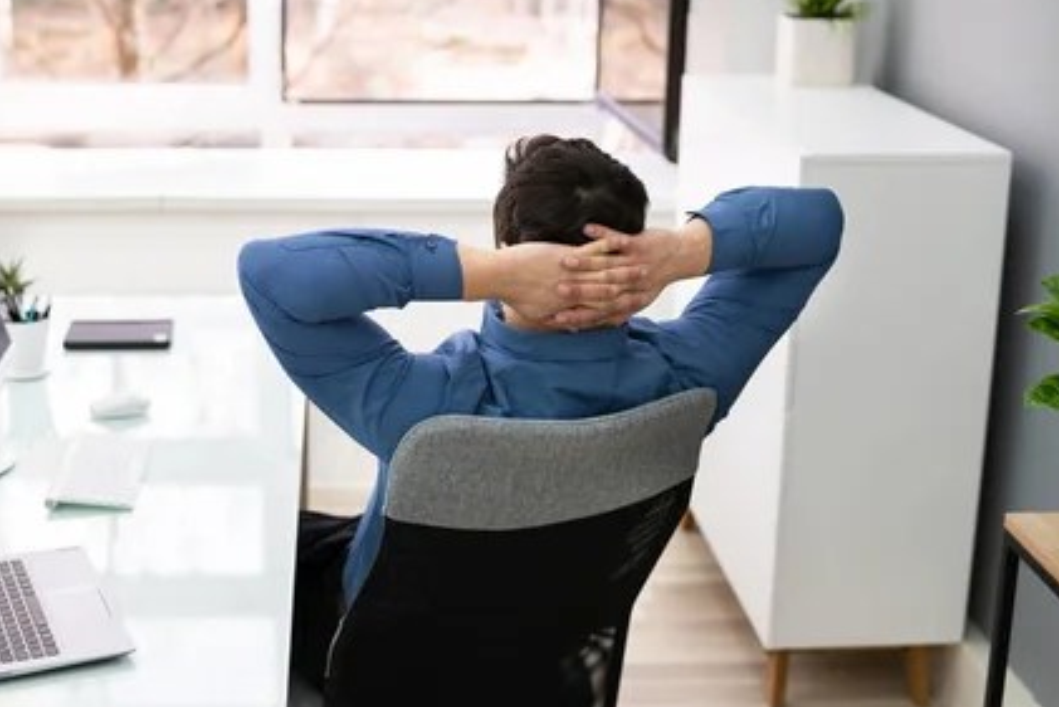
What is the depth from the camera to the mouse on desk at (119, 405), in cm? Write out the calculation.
Opposite edges: (90, 407), (149, 407)
Real size across the line of sight ~ 9.1 cm
Size in pixels = 149 - 90 = 59 px
Focal length ~ 1750 px
Depth = focal length * real size / size in pixels = 1750 * 9.1 / 59 = 269.9 cm
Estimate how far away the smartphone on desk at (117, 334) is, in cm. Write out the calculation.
Opposite edges: (64, 336), (173, 335)
Real size across the line of sight ~ 18.7 cm
Size in pixels = sqrt((173 - 64)**2 + (336 - 335)**2) = 109 px
Depth = focal length * real size / size in pixels = 1750 * 18.7 / 109 = 300.2 cm
